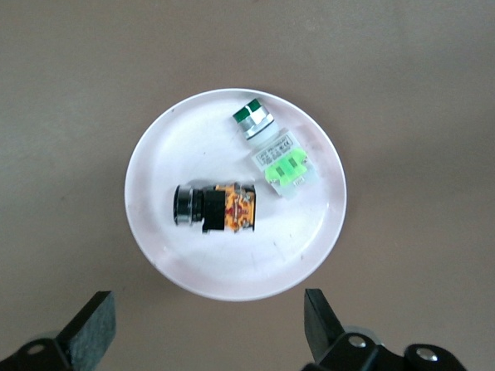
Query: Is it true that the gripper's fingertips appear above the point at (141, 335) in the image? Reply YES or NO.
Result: YES.
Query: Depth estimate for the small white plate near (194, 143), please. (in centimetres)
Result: I'd say 27.6 centimetres.
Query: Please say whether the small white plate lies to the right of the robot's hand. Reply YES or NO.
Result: NO
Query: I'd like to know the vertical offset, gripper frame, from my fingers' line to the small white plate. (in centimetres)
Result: Looks like 8.0 centimetres up.
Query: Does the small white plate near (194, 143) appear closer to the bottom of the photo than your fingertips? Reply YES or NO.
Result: NO.
